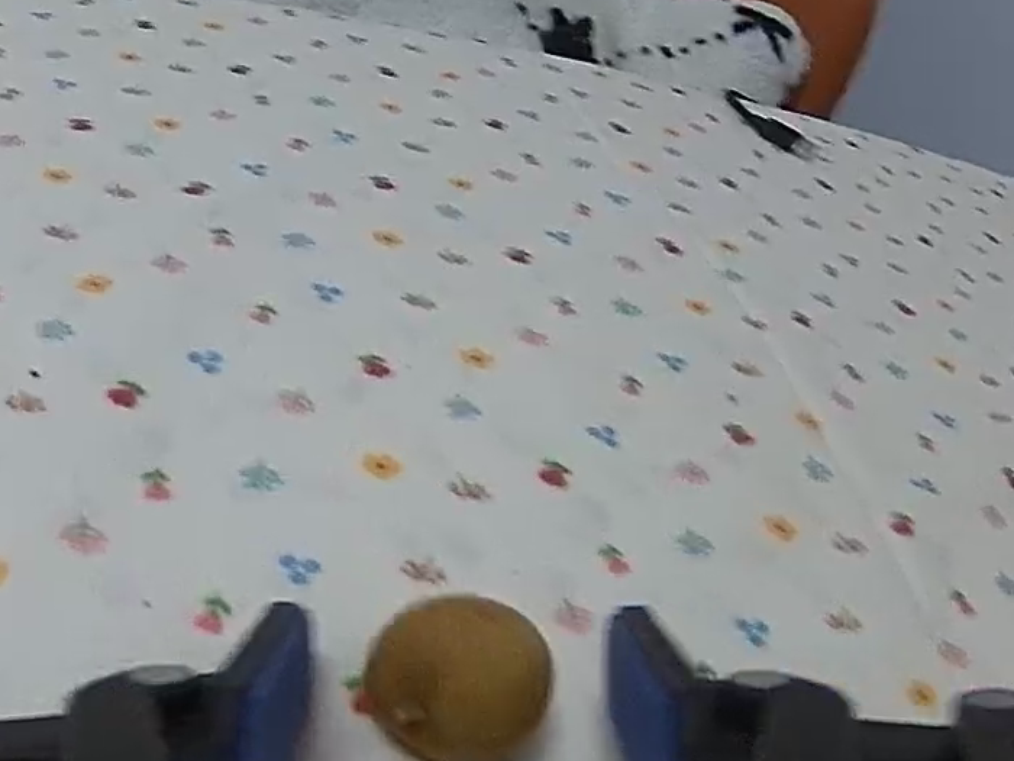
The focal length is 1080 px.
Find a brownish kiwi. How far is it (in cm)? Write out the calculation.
Location: (459, 682)
Opposite edges: (370, 647), (545, 717)
Size in pixels = √((545 − 370)² + (717 − 647)²) = 188 px
True size ≈ 2.8 cm
Depth = focal length × true size ÷ size in pixels = 1080 × 2.8 ÷ 188 = 16.1 cm
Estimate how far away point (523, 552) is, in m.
0.202
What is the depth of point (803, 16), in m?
0.765
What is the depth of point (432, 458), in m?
0.215
